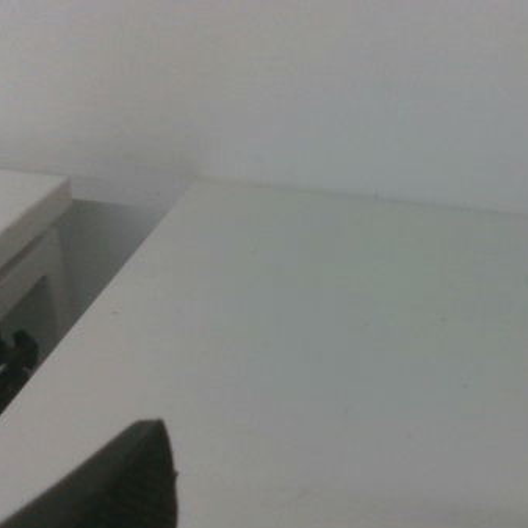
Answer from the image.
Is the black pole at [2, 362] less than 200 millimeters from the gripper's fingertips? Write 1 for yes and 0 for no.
0
